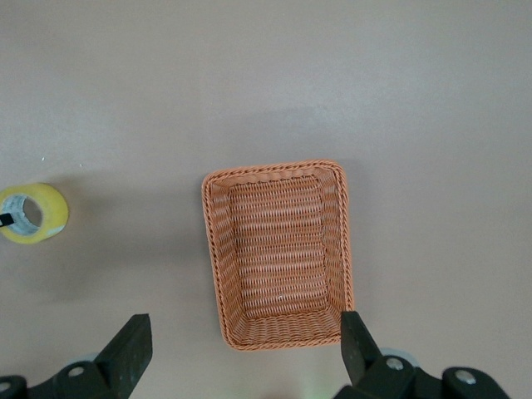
Input: Is the basket more than 59cm in width?
Output: nope
Input: What's the range from the camera to the tape? Roughly is fine.
Output: 63cm
Input: Where along the depth axis is the basket, counting from the camera? Roughly is fine.
Output: 62cm
